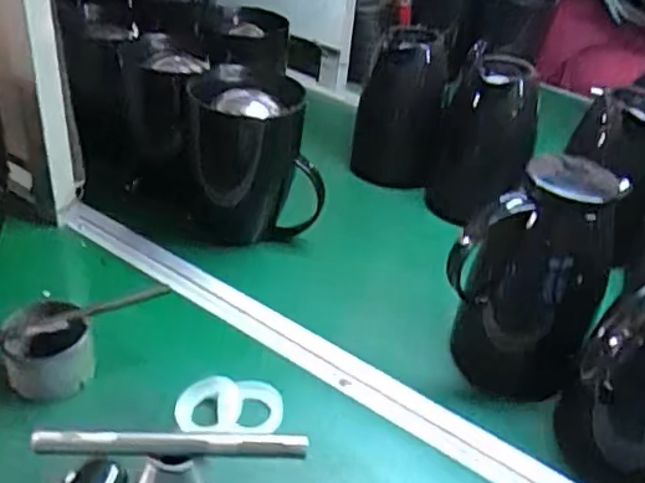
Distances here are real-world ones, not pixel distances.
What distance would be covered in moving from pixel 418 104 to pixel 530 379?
432 millimetres

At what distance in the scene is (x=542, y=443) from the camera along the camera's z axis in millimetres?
696

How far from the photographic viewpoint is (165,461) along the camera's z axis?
51.7cm

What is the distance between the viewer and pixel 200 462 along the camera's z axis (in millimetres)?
524

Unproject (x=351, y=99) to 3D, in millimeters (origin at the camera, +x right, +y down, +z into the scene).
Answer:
(54, -266, 1309)

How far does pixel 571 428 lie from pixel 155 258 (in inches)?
18.77

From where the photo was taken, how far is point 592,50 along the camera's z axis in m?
1.464

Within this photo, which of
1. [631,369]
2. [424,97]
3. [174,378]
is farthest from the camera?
[424,97]

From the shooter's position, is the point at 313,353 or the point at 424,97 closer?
the point at 313,353

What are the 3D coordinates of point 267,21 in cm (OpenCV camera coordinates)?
(-7.4, -29.7, 94.2)

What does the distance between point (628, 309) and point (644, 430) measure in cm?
14.5

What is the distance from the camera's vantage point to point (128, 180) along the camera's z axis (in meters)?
0.901

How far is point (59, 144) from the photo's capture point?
0.787 meters

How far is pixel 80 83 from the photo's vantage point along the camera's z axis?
34.19 inches

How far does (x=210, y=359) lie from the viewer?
0.675 metres

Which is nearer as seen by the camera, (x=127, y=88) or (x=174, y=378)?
(x=174, y=378)

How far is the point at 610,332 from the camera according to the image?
20.65 inches

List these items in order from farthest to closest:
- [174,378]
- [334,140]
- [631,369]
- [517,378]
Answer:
1. [334,140]
2. [517,378]
3. [174,378]
4. [631,369]

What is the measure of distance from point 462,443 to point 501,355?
0.144m

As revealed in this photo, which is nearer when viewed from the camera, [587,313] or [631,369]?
[631,369]

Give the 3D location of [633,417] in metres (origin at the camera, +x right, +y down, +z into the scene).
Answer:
(0.270, 0.153, 0.602)

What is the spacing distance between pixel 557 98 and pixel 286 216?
29.01 inches

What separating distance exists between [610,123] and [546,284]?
26.0 cm
